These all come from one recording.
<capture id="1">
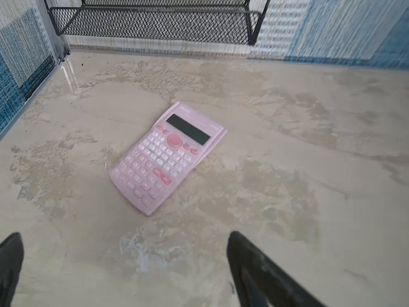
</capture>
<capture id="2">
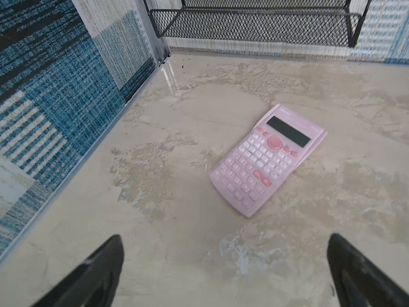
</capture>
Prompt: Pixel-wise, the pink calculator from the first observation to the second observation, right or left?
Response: Right.

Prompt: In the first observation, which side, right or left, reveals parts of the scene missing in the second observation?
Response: Right.

